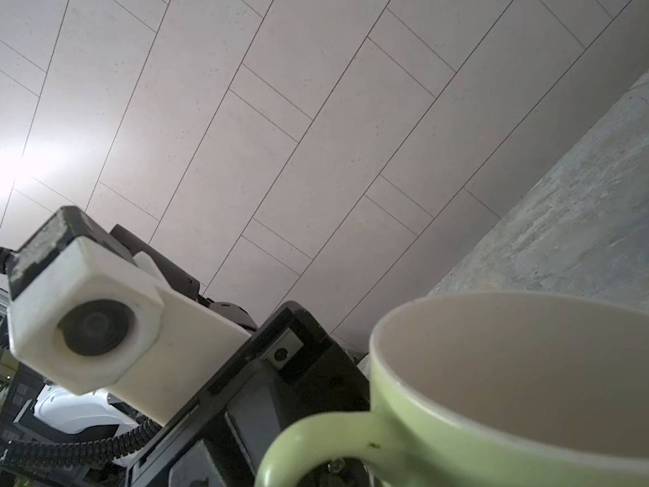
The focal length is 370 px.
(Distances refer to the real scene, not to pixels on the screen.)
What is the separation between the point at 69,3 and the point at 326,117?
39.4 centimetres

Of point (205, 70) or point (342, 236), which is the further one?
point (342, 236)

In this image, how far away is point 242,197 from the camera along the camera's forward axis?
0.632 m

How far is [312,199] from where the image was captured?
0.645 m

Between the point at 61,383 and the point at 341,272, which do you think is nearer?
the point at 61,383

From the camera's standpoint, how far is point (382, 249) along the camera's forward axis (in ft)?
2.262

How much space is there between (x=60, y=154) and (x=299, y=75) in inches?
15.98

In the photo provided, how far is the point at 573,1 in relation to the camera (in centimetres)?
57.8

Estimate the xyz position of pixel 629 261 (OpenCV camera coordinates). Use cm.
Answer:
(29.4, 2.1, 42.3)

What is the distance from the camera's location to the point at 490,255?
0.580m

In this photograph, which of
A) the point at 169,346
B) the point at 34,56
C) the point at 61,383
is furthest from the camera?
the point at 34,56

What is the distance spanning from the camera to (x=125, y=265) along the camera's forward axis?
104 mm

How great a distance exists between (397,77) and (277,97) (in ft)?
0.572

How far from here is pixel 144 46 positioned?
1.769ft

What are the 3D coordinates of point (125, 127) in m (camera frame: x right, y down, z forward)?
(-0.321, -0.172, 0.574)

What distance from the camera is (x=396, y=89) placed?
0.596 m

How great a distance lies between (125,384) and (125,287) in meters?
0.050

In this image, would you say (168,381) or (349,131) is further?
(349,131)

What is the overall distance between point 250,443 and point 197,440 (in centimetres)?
2.8

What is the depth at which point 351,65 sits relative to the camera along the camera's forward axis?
0.578 m

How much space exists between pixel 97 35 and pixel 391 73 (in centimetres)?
42.8

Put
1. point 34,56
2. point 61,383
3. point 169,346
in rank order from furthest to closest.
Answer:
point 34,56
point 169,346
point 61,383

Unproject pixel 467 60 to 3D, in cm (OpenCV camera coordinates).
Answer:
(19.1, -23.3, 59.1)
